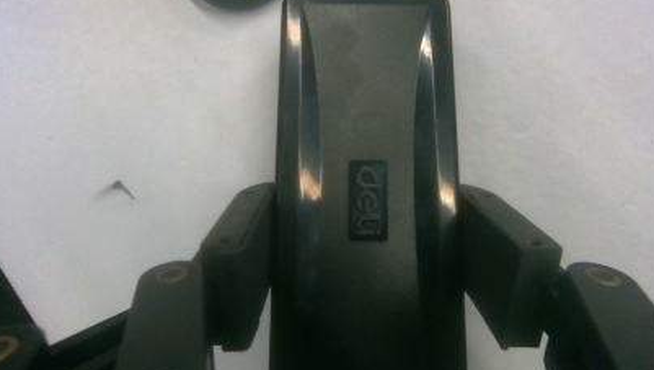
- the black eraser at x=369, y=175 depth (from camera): 8.4 centimetres.
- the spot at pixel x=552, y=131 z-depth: 12.7 centimetres.
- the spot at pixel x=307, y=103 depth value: 8.8 centimetres.
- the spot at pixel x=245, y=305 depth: 6.7 centimetres.
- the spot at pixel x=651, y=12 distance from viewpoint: 13.4 centimetres.
